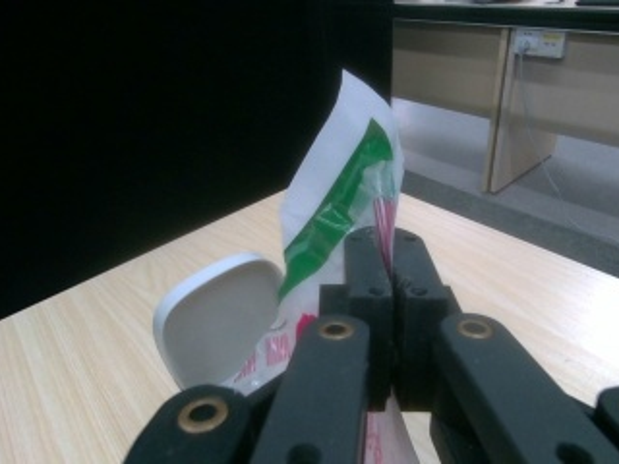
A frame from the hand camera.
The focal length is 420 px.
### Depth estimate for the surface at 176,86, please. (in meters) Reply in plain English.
Roughly 0.91 m.

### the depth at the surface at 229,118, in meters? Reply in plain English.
Approximately 1.02 m.

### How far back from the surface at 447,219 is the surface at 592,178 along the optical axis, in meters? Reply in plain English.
Estimated 1.33 m.

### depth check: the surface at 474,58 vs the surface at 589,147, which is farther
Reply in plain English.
the surface at 589,147

